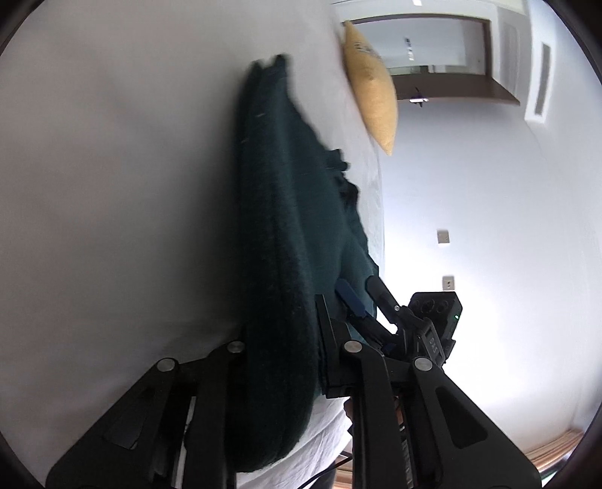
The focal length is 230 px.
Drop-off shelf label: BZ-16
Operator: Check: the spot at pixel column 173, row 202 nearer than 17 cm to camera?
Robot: yes
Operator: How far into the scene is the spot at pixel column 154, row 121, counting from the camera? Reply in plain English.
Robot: About 10.7 cm.
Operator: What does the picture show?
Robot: A black gripper is at a dark green cloth on a white bed, with another black gripper device to the right and a yellow pillow farther back.
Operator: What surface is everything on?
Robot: A bed with white bedding.
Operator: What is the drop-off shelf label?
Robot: The drop-off shelf label is BZ-16.
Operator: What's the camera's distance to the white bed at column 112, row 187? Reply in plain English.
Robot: 8.8 cm, roughly.
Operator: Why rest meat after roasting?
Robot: Resting lets the juices settle back through the meat, so less runs out when it is cut.
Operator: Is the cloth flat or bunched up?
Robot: The cloth is bunched up, with a raised fold near the gripper.
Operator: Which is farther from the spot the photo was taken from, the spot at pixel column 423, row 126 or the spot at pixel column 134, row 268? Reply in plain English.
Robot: Farther: the spot at pixel column 423, row 126
